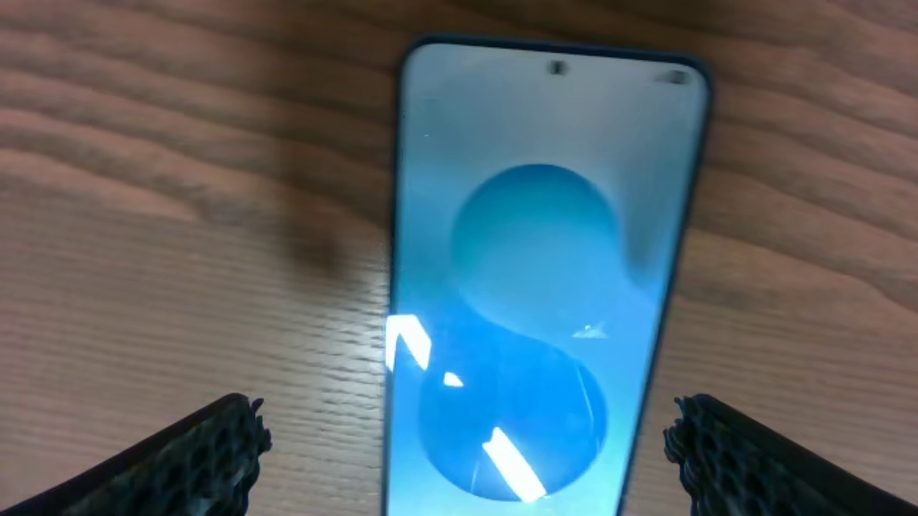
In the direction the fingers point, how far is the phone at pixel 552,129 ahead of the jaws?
4.3 cm more.
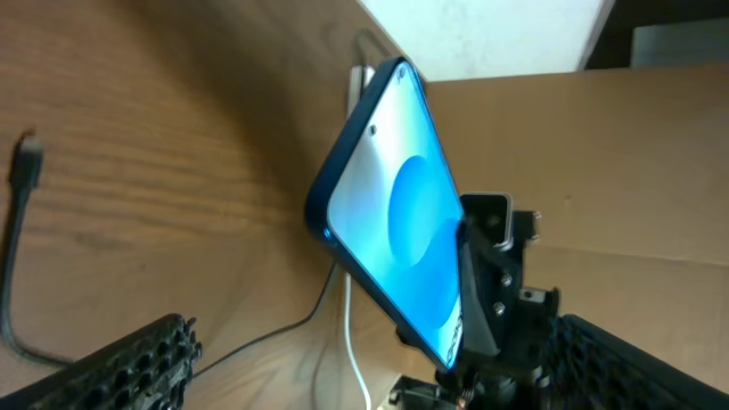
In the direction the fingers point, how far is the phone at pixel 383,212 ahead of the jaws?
4.3 cm more.
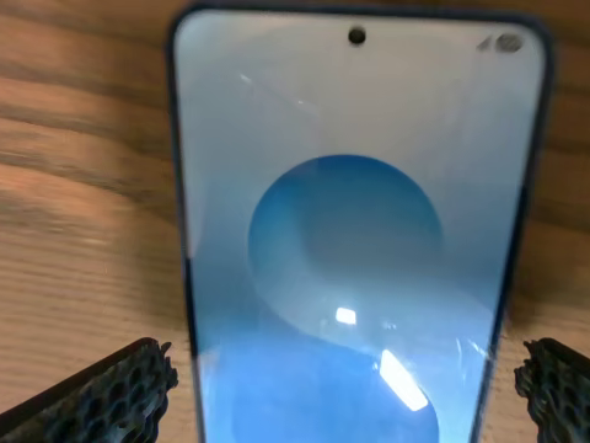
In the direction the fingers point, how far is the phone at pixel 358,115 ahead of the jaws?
1.2 cm more.
